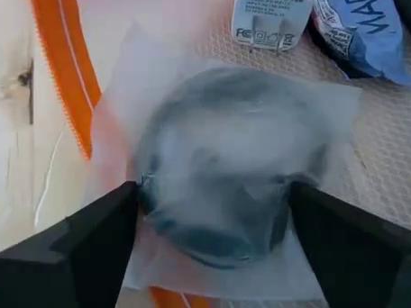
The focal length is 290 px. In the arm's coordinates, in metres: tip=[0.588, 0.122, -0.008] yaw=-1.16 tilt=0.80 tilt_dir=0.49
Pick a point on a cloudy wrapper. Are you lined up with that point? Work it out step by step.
Cloudy wrapper: pixel (228, 165)
Where the gripper would land if it went straight down: (218, 196)
Error right in the image ≈ 0.004 m
Error up in the image ≈ 0.010 m
Image right, in the arm's axes = (cos(yaw), sin(yaw)) = (cos(-1.16), sin(-1.16)) = (0.399, -0.917)
Image up, in the arm's axes = (-sin(yaw), cos(yaw)) = (0.917, 0.399)
Move = error right · image right + error up · image up = 0.004 · (0.399, -0.917) + 0.010 · (0.917, 0.399) = (0.011, 0.000) m
Goal = tip + move = (0.588, 0.122) + (0.011, 0.000) = (0.599, 0.122) m
Distance to move = √(0.011² + 0.000²) = 0.011 m
Lined up (within 0.02 m)? 0.011 < 0.02, so yes
